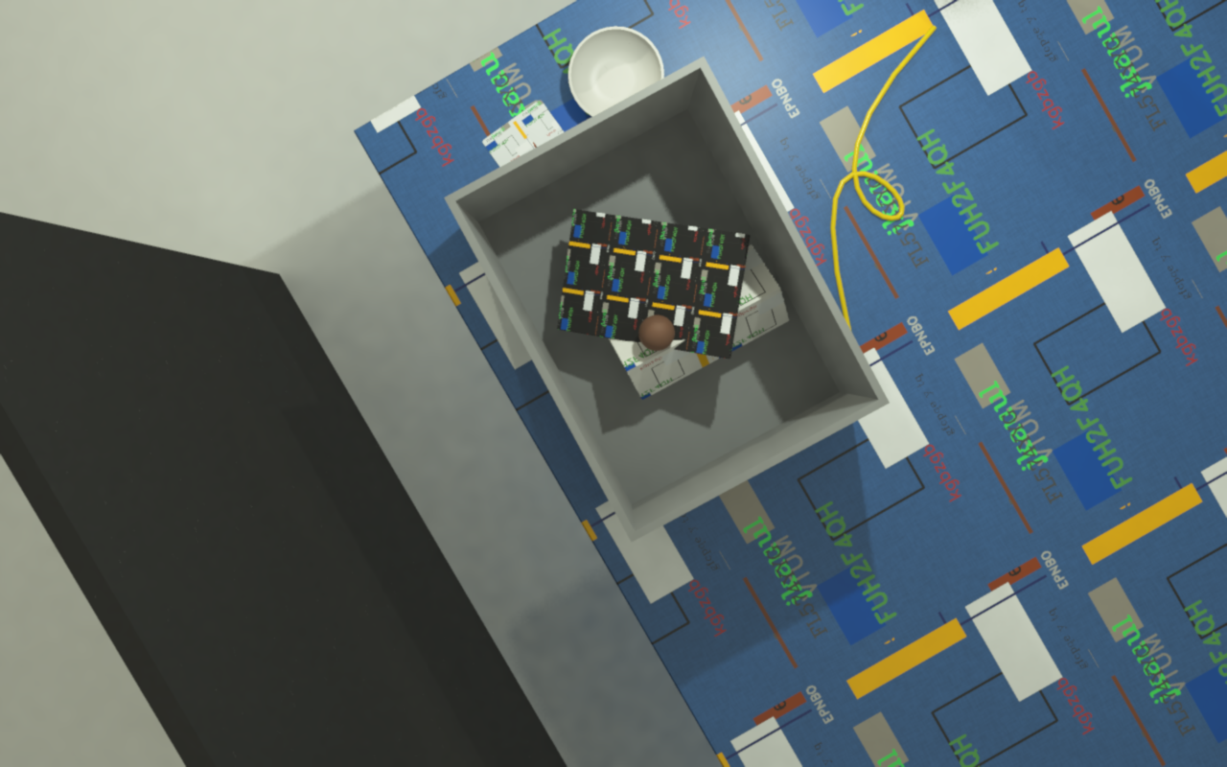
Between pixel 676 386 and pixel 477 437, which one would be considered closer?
pixel 676 386

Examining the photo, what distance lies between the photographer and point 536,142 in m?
1.482

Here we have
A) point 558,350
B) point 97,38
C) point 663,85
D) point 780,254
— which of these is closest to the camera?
point 663,85

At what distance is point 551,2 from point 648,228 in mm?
850

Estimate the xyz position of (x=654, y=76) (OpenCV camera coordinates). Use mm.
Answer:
(48, -362, 1466)

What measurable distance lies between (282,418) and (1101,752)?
111.0 cm

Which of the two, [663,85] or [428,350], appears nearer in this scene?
[663,85]

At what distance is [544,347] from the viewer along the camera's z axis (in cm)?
145.6

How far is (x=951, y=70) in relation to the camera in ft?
4.858

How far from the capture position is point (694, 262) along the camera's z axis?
1.377 meters

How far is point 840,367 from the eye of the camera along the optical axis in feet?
4.576

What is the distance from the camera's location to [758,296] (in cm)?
138.9

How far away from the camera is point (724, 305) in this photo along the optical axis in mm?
1372

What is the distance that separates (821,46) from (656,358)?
0.431 metres

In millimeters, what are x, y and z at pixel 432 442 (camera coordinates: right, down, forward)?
(-305, 100, 2104)

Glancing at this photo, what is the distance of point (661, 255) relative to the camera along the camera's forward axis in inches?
54.55

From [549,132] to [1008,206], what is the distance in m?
0.554

